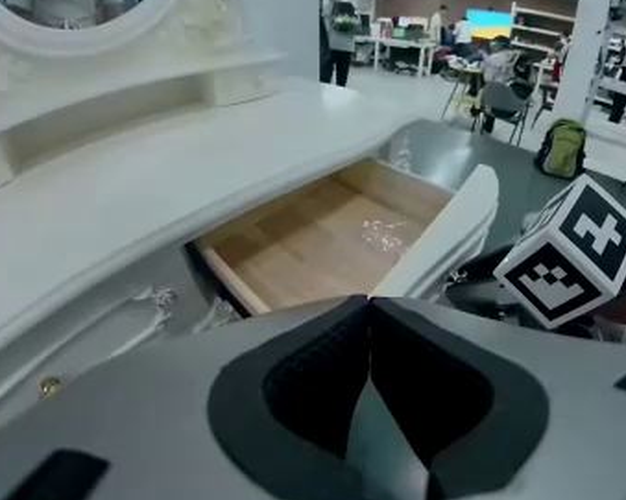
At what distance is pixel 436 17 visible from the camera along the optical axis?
10.805ft

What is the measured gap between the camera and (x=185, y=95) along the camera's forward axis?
0.517 meters

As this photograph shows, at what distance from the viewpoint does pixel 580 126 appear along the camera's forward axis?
1.260 metres

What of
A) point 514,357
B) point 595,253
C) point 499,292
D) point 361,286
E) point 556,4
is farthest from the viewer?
point 556,4

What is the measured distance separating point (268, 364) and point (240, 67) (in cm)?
56.2

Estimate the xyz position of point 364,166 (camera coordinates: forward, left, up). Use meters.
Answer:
(0.483, -0.092, 0.148)

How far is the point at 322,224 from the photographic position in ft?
1.544

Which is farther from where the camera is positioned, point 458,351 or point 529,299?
point 529,299

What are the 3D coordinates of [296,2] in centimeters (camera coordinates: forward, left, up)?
(58.4, 7.7, 67.3)

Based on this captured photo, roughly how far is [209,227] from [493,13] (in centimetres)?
560.7

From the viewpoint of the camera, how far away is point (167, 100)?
19.83 inches

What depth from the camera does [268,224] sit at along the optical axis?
0.470 m

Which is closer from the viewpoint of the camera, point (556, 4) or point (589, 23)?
point (589, 23)

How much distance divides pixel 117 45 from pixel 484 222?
0.672 metres

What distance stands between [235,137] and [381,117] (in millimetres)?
258

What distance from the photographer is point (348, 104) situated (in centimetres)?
51.2

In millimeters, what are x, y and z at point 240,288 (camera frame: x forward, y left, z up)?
(301, 74, -41)

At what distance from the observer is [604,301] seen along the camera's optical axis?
12.8 centimetres

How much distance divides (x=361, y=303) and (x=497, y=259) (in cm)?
26.0

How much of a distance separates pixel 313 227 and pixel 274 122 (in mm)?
190

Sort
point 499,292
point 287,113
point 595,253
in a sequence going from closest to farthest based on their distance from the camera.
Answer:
point 595,253
point 499,292
point 287,113

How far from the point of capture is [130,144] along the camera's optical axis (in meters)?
0.405

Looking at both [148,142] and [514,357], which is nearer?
[514,357]
